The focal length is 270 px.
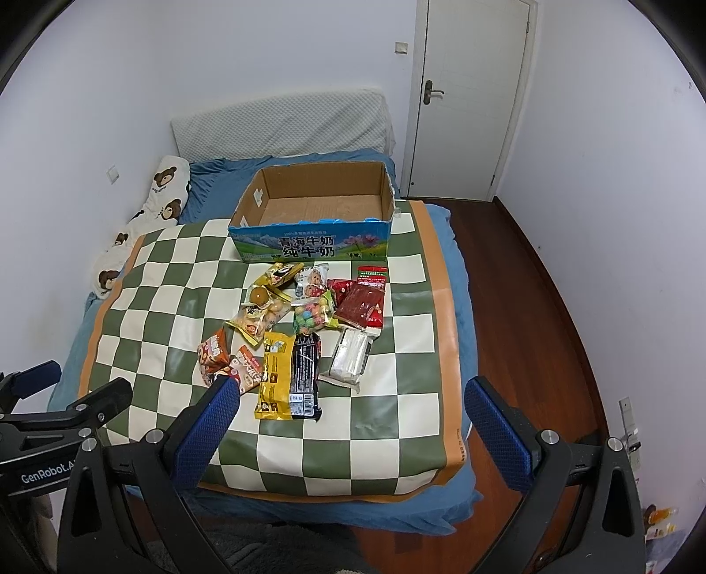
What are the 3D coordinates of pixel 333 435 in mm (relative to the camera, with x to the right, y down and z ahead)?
(-45, 233, 423)

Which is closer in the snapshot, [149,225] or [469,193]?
[149,225]

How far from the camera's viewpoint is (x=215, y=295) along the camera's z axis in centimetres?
55.0

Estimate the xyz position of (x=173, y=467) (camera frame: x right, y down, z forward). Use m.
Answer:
(-0.062, 0.056, 0.061)

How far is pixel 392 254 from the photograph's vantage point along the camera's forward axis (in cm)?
60.5

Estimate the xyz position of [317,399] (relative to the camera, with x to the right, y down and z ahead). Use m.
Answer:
(-0.073, 0.172, 0.441)

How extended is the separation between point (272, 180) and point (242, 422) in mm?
604

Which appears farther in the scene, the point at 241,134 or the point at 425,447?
the point at 241,134

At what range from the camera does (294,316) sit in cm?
54.3

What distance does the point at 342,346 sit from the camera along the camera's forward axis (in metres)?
0.48

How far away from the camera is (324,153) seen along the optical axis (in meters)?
1.51

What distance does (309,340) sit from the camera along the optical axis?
489 millimetres

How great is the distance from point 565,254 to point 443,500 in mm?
1518

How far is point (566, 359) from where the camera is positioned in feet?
3.99

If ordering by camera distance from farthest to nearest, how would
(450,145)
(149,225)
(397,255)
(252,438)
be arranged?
1. (450,145)
2. (149,225)
3. (397,255)
4. (252,438)

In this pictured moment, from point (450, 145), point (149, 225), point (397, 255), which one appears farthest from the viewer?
point (450, 145)

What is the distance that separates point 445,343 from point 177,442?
489 mm

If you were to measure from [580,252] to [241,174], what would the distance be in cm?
201.0

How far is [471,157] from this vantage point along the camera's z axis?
170.6 centimetres

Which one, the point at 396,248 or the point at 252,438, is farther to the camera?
the point at 396,248

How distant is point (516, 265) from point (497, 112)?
3.592ft

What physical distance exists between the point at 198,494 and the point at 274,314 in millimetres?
542

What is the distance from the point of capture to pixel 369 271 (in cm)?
57.9
